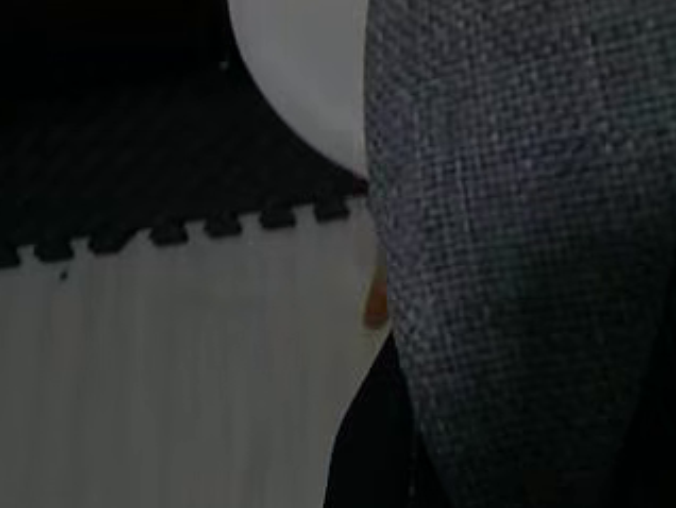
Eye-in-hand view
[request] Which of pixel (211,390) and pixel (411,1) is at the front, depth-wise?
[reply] I'd say pixel (411,1).
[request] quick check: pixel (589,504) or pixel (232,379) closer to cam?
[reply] That would be pixel (589,504).
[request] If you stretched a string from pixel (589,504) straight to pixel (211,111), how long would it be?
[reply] Around 859 mm, point to point.
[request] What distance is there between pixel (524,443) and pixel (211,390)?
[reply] Approximately 789 mm.
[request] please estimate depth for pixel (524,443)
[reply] Roughly 67 mm.
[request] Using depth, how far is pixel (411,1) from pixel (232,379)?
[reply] Close to 783 mm.
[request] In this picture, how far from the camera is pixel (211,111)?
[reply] Maybe 899 mm.
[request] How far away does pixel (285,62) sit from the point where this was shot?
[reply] 436 mm.
